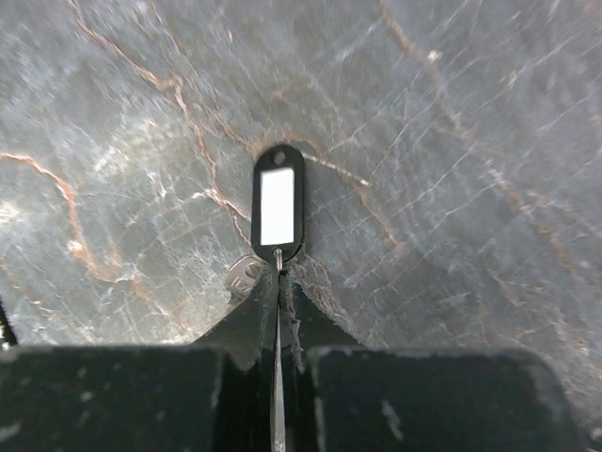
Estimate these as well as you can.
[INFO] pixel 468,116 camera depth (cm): 16.3
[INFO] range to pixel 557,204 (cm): 16.5
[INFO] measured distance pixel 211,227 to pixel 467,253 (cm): 10.6
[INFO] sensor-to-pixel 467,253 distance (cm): 16.8
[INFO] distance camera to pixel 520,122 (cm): 16.3
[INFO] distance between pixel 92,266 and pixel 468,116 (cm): 16.9
